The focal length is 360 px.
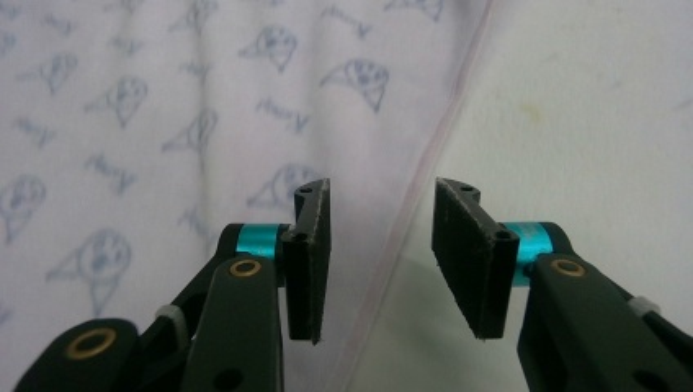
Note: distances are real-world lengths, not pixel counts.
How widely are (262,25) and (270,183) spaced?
0.320ft

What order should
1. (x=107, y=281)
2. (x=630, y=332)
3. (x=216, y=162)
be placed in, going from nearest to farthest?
1. (x=630, y=332)
2. (x=107, y=281)
3. (x=216, y=162)

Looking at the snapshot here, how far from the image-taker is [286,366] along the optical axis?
10.4 cm

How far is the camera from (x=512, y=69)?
149 mm

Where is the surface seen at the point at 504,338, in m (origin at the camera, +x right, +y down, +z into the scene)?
(0.045, 0.041, 0.101)

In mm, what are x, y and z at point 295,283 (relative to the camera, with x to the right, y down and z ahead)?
(-10, 18, 73)

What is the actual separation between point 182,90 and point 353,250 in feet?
0.376

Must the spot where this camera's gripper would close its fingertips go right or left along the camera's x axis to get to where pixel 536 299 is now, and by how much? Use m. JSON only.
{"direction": "right", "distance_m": 0.026}

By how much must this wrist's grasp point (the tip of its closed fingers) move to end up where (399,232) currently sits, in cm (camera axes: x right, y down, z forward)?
(0.9, 0.6, 0.7)

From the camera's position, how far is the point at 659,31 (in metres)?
0.150

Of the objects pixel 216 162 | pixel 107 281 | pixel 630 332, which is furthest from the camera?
pixel 216 162

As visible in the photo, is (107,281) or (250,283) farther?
(107,281)

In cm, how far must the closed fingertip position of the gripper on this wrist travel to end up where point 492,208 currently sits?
4.2

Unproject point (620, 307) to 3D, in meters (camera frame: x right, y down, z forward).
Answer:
(0.043, 0.018, 0.055)

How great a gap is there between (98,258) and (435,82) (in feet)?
0.484

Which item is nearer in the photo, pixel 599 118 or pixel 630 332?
pixel 630 332

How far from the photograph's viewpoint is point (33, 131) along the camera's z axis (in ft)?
0.540

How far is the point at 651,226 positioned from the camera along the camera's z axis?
111 millimetres

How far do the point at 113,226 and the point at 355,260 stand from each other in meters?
0.094

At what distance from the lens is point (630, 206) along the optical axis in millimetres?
115

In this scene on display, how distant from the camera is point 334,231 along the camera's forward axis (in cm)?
12.3

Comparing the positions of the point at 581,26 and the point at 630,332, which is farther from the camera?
the point at 581,26

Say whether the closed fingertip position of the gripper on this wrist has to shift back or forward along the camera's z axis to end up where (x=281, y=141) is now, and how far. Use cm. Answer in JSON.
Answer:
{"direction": "forward", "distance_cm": 3.2}

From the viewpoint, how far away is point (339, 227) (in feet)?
0.404

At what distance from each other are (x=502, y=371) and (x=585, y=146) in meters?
0.085

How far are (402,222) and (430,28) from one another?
0.332ft

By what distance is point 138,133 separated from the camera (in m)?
0.156
